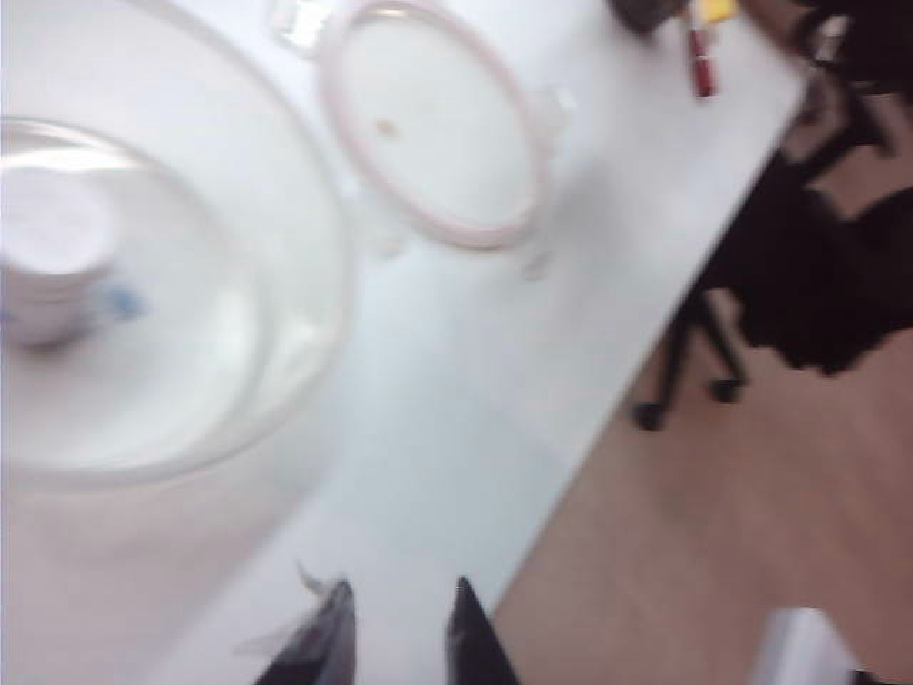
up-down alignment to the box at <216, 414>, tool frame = 2.6 in down
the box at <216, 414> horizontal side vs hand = left
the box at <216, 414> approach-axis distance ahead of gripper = 5.5 in
